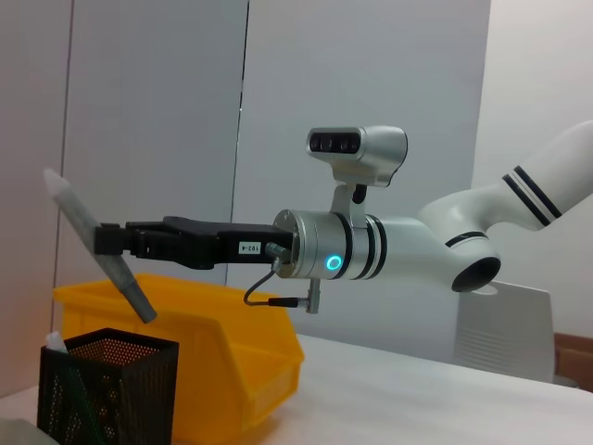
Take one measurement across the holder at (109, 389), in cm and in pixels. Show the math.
Actual size ≈ 9.8 cm
Opposite edges: (39, 384), (175, 391)
Size in the image = √((175 − 39)² + (391 − 384)²) = 136 px
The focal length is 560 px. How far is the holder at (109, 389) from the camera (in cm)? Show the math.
Distance from the camera = focal length × actual size ÷ size in the image = 560 × 9.8 ÷ 136 = 40.4 cm
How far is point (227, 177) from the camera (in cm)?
98.6
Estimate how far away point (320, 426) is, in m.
0.584
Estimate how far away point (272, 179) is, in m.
0.993
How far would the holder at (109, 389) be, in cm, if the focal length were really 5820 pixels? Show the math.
Distance from the camera = focal length × actual size ÷ size in the image = 5820 × 9.8 ÷ 136 = 419.4 cm
